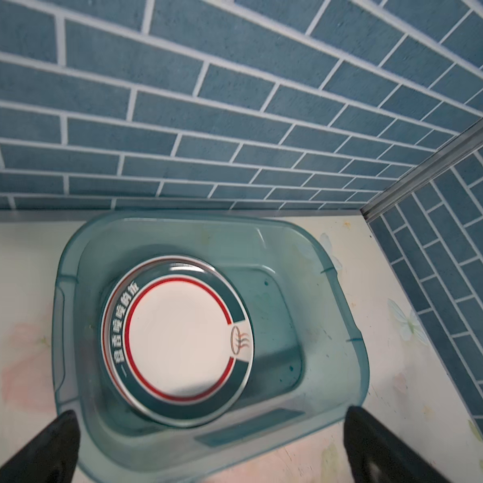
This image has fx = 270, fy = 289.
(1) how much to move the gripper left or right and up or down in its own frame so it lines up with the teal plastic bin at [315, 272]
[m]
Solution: right: 0.163m, then down: 0.123m
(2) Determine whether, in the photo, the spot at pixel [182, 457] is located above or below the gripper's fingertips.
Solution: below
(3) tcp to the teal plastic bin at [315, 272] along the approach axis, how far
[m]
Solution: about 0.309m
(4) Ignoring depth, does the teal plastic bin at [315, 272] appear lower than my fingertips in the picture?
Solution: no
